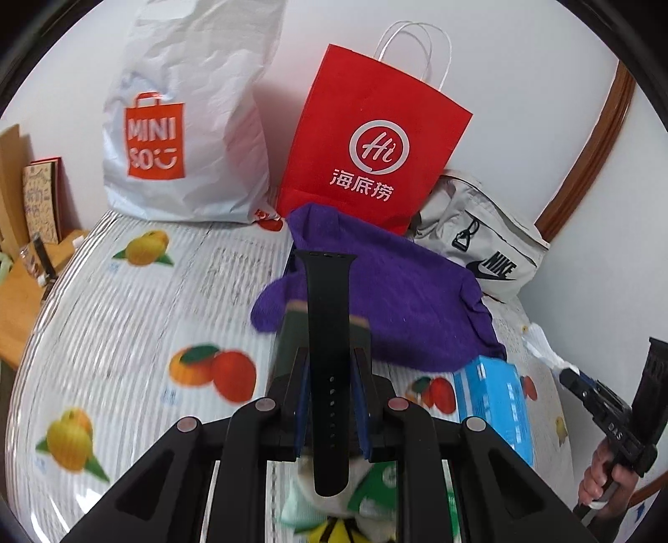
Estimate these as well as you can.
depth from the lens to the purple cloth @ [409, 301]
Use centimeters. 36.3 cm
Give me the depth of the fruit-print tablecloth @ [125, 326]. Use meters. 0.195 m
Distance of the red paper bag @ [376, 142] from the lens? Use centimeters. 30.4 cm
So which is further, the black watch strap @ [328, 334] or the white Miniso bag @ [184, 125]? the white Miniso bag
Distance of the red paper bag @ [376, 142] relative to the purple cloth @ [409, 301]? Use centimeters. 23.1 cm
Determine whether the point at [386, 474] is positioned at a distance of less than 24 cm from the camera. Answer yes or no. yes
